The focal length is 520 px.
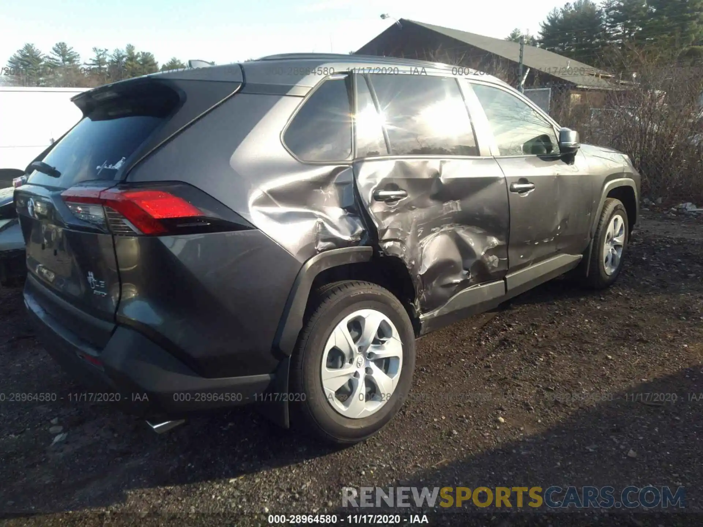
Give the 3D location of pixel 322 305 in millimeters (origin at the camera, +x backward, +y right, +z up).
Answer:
(-2469, -140, -200)

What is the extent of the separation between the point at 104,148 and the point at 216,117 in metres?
0.55

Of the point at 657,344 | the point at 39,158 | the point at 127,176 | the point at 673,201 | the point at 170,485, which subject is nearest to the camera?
the point at 127,176

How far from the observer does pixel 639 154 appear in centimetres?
909

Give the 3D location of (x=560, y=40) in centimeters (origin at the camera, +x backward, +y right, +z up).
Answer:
(-4406, 1772, 1897)

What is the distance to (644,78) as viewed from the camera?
29.5 feet

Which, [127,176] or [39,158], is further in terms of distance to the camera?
[39,158]

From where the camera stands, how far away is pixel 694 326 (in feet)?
13.2

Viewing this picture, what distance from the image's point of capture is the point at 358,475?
2.52 m

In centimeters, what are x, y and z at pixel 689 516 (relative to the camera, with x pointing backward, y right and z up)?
(-218, 142, -107)

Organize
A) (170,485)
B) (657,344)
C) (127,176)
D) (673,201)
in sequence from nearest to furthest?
1. (127,176)
2. (170,485)
3. (657,344)
4. (673,201)

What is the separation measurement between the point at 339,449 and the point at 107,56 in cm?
6007

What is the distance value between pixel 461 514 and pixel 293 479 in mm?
800

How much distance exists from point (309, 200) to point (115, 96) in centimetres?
110

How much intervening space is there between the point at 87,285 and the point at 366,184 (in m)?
1.38

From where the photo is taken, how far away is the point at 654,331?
13.0 feet

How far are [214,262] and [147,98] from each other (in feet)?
2.91

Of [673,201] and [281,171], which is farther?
[673,201]

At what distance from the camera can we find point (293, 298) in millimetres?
2342

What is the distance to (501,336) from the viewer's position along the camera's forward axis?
4023mm

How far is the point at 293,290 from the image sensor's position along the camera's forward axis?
7.66 feet

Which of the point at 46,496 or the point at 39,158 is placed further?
the point at 39,158

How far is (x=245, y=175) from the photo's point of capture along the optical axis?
2236 mm
